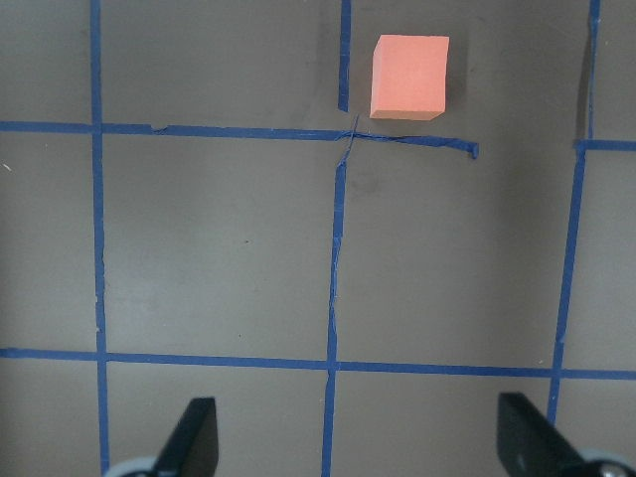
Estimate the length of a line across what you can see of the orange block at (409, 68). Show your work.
Actual size ≈ 6.9 cm
Edge pixels: (407, 119), (411, 35)
Size in pixels = sqrt((411 - 407)^2 + (119 - 35)^2) = 84 px
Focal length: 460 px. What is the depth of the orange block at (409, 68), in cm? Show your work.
Distance = focal length * actual size / size in pixels = 460 * 6.9 / 84 = 37.8 cm
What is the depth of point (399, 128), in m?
0.46
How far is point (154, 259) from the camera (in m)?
0.48
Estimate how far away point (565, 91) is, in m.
0.45
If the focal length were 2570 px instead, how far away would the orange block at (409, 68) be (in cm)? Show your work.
Distance = focal length * actual size / size in pixels = 2570 * 6.9 / 84 = 211.1 cm
